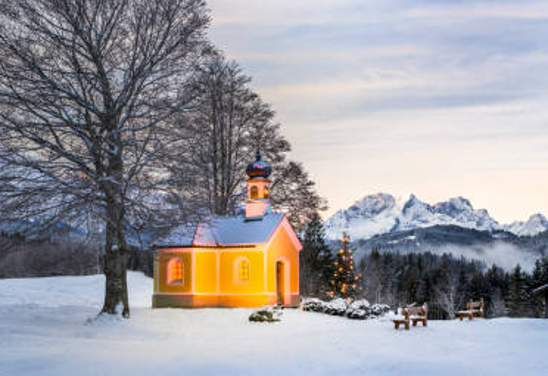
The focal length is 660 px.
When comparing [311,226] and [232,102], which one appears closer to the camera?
[232,102]

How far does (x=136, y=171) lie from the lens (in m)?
21.3

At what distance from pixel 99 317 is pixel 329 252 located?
110 feet

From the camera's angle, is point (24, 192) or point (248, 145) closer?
point (24, 192)

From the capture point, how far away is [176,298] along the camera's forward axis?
31.2 m

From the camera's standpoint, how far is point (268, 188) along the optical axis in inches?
1363

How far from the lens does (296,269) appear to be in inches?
1354

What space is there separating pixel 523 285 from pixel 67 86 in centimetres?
7045

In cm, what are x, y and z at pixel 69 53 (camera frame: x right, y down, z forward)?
(-654, -430, 2126)

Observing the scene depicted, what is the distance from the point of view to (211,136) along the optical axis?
1386 inches

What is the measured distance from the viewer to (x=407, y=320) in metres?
23.3

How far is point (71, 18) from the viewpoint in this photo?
2101 cm

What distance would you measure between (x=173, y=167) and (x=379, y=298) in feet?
148

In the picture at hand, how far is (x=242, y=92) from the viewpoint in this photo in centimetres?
3787

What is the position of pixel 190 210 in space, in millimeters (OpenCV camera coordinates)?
(-2742, 721, 22046)

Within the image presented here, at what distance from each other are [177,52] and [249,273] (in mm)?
12429

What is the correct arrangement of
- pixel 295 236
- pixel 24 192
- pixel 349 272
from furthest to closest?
1. pixel 349 272
2. pixel 295 236
3. pixel 24 192

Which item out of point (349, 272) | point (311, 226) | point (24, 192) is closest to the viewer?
point (24, 192)

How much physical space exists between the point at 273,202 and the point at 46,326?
19.2 meters

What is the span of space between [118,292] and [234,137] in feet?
55.2

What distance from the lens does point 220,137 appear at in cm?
3757

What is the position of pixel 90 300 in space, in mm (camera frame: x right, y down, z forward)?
(-9335, 5681, 34428)

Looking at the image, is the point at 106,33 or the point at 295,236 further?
the point at 295,236
